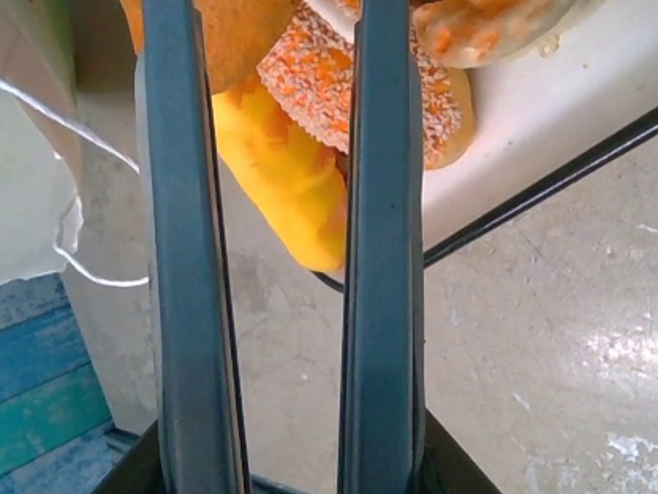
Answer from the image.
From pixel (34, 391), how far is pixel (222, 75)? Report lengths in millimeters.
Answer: Approx. 712mm
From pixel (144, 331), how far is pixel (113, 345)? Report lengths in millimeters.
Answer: Approx. 104mm
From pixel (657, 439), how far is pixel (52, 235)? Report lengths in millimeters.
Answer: Approx. 319mm
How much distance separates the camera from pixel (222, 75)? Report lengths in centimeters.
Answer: Approx. 16.8cm
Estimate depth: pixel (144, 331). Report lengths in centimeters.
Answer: Approx. 57.2cm
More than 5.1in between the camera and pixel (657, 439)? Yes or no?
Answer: Yes
